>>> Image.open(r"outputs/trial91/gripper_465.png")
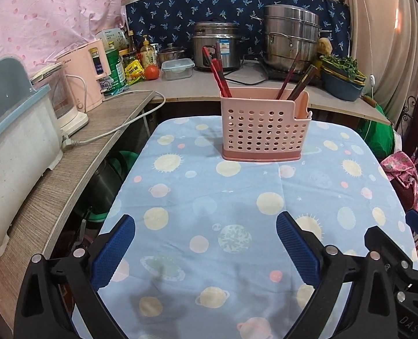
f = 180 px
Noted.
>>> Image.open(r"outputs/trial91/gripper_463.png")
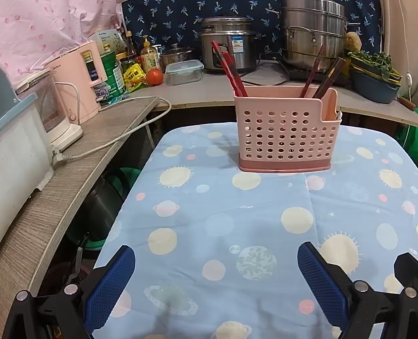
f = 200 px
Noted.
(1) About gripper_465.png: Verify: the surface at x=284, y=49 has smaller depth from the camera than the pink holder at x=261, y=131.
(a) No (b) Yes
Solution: a
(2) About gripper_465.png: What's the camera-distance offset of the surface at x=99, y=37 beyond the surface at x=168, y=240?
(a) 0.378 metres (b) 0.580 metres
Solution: a
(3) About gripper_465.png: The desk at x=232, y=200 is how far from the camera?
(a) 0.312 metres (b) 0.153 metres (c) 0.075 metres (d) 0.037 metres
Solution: a
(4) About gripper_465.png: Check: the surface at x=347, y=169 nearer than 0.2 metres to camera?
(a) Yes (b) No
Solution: b
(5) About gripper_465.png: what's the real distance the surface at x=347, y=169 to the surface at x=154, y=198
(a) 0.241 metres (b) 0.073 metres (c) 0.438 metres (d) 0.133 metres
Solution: c
